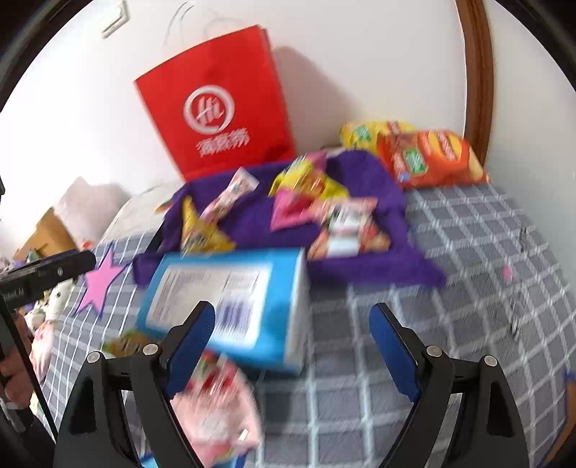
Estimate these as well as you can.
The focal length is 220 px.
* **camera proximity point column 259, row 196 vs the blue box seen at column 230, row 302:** the blue box seen at column 230, row 302
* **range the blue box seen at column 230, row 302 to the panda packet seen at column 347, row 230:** 4.6 inches
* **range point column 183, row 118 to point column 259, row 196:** 7.6 inches
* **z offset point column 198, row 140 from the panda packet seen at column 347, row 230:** 5.2 inches
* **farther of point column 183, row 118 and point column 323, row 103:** point column 323, row 103
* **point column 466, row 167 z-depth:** 10.0 inches
